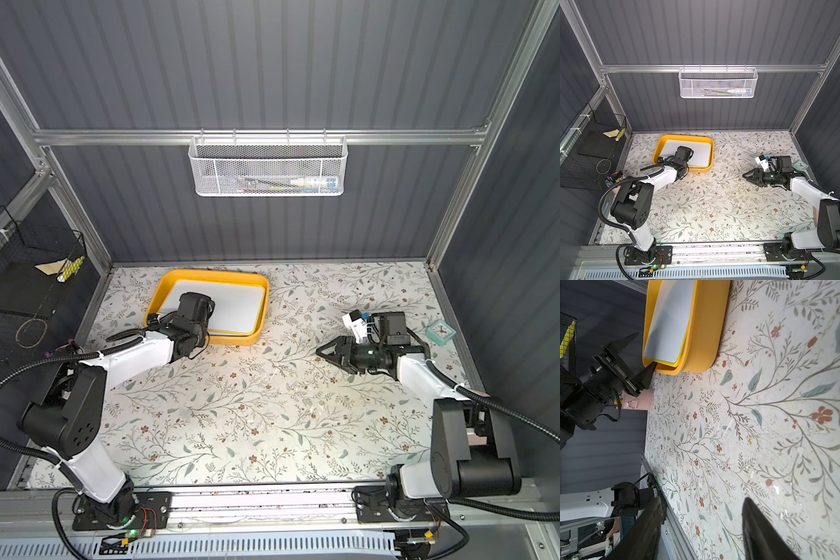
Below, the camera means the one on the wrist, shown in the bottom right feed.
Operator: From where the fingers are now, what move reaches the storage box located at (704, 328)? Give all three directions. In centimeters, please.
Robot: The fingertips need to go 0.0cm right, 9.4cm up and 21.1cm forward.
